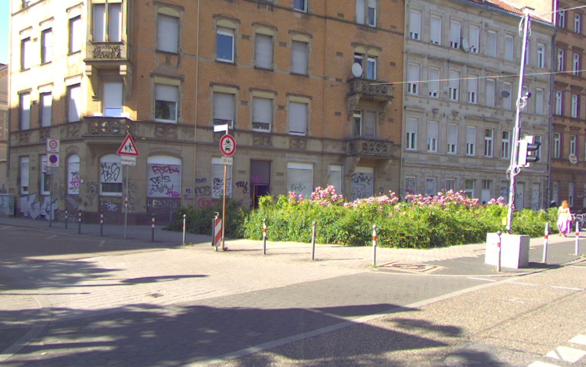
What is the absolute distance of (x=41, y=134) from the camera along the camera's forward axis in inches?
948

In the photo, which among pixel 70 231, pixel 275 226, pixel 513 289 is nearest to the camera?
pixel 513 289

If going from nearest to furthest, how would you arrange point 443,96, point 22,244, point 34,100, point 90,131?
point 22,244 < point 90,131 < point 34,100 < point 443,96

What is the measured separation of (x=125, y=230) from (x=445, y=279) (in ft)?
45.0

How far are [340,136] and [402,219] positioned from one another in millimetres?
13084

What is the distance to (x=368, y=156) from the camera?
28.3 m

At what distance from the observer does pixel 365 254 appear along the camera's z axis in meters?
12.6

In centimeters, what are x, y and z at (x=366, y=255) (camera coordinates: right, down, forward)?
(188, 181, 1233)

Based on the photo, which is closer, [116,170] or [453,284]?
[453,284]

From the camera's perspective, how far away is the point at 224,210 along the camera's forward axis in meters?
18.0

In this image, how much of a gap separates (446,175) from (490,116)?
571 cm

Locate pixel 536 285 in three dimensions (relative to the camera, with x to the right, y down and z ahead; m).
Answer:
(4.37, 1.80, 8.90)

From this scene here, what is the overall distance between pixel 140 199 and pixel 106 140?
10.3 ft

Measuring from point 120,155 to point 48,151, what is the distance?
7.15 meters

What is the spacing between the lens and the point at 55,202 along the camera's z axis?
23.2m

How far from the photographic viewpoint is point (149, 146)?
21908mm

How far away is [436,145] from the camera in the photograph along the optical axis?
107ft

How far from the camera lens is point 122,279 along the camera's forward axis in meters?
8.02

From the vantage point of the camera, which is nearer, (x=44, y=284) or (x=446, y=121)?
(x=44, y=284)

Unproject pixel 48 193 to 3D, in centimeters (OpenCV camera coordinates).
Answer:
(-1337, 49, 2380)

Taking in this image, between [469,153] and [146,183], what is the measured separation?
22462 millimetres

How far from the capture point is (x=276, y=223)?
16.2 metres

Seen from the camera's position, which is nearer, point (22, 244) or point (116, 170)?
point (22, 244)
